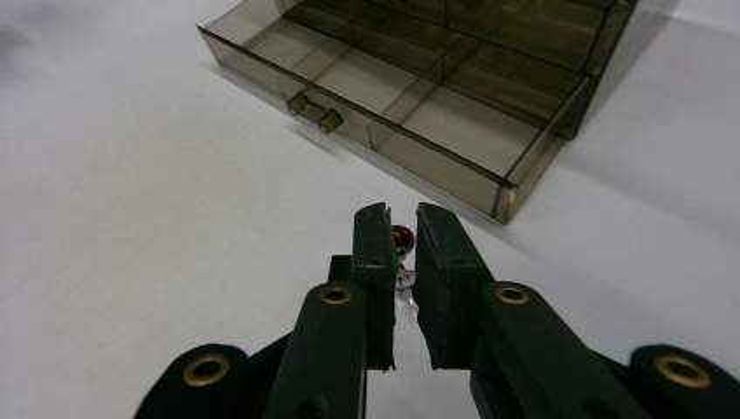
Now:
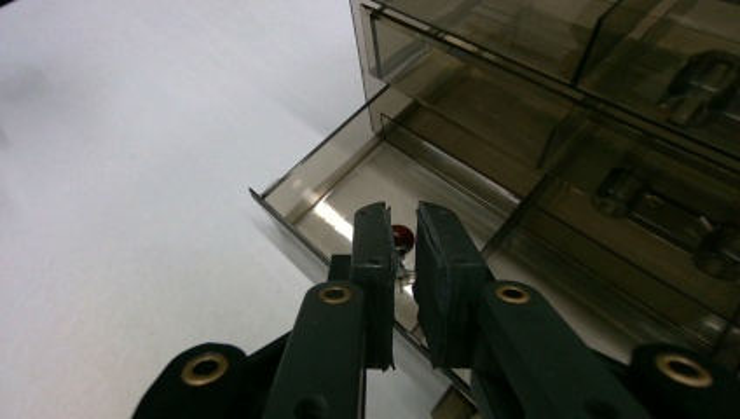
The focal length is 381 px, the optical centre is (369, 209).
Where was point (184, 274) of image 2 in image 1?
[162, 92]
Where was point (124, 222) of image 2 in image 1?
[123, 74]
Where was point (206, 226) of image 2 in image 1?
[177, 70]
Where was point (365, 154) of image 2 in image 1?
[273, 26]
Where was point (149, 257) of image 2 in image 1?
[140, 87]
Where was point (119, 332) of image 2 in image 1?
[122, 120]
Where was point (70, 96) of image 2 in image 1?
[81, 17]
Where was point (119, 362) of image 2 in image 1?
[122, 131]
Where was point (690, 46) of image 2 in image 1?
out of view
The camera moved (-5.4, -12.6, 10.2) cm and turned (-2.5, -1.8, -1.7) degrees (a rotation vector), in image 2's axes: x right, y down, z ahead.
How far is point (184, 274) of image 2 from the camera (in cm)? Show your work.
In image 1: (162, 92)
Lens distortion: small
Without the rotation = (162, 92) rotated by (2.5, 1.8, 1.7) degrees = (178, 70)
Disparity in y = 70 - 274 = -204 px
Pixels from centre = 70 - 209 = -139 px
Depth = (focal length · move down - pixels from centre · move ahead) / disparity = (381 · (-12.6) - (-139) · 10.2) / (-204) = (-4800.6 - (-1417.8)) / (-204) = -3382.8 / (-204) = 16.6 cm
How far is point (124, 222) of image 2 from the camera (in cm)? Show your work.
In image 1: (123, 74)
Lens distortion: small
Without the rotation = (123, 74) rotated by (2.5, 1.8, 1.7) degrees = (140, 51)
Disparity in y = 51 - 222 = -171 px
Pixels from centre = 51 - 209 = -158 px
Depth = (focal length · move down - pixels from centre · move ahead) / disparity = (381 · (-12.6) - (-158) · 10.2) / (-171) = (-4800.6 - (-1611.6)) / (-171) = -3189 / (-171) = 18.6 cm
